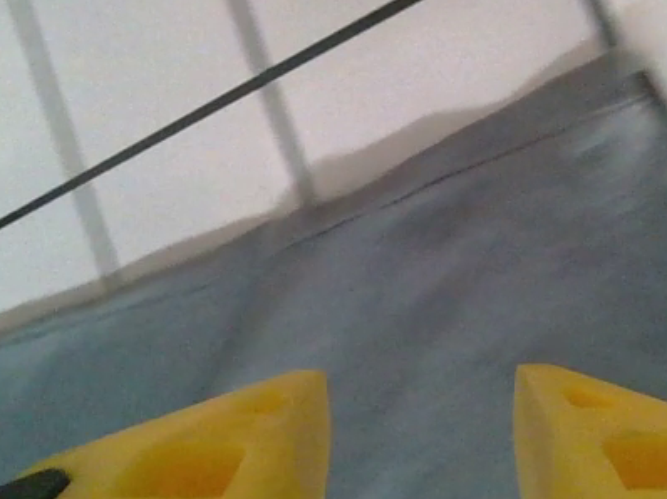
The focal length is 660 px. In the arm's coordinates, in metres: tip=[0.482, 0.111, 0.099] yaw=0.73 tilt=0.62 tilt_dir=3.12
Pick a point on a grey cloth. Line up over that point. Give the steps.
Grey cloth: pixel (506, 285)
Going straight down, the gripper lands at: (573, 274)
Error right in the picture ~ -0.018 m
Error up in the picture ~ -0.004 m
Picture right, in the arm's axes = (cos(yaw), sin(yaw)) = (cos(0.73), sin(0.73)) = (0.745, 0.667)
Picture up, in the arm's axes = (-sin(yaw), cos(yaw)) = (-0.667, 0.745)
Move = error right * picture right + error up * picture up = -0.018 * (0.745, 0.667) + (-0.004) * (-0.667, 0.745) = (-0.011, -0.015) m
New position = tip + move = (0.482, 0.111) + (-0.011, -0.015) = (0.471, 0.096) m
Distance to move = sqrt((-0.011)**2 + (-0.015)**2) = 0.019 m
Lined up to begin with (within 0.02 m)? 0.019 < 0.02, so yes
